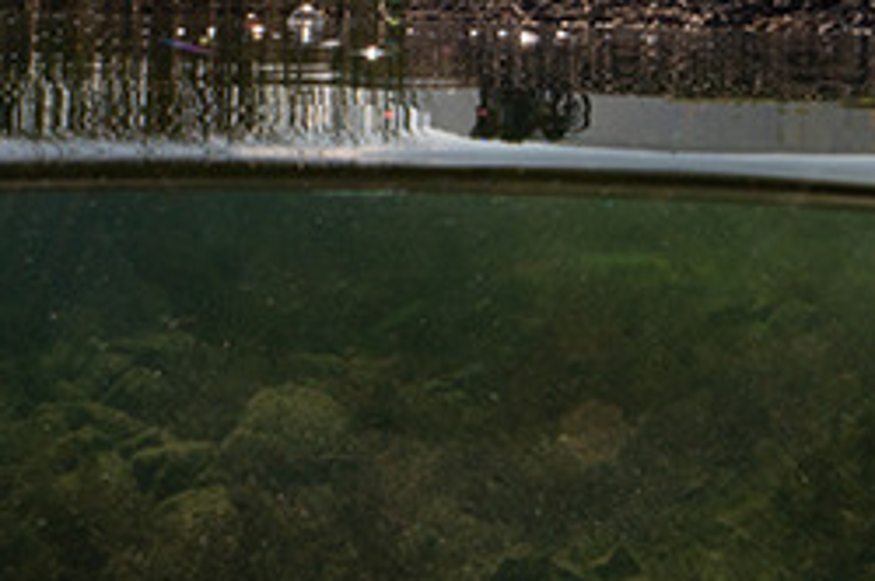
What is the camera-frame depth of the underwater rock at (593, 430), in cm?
272.3
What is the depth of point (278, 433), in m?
2.611
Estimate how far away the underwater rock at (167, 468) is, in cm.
252.0
